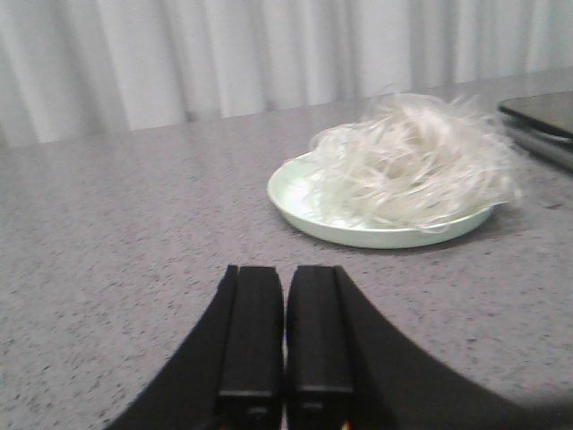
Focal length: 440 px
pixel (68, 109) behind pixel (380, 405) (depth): 619 mm
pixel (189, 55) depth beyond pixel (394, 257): 398 mm
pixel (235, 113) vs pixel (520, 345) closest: Pixel (520, 345)
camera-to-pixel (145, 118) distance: 699 mm
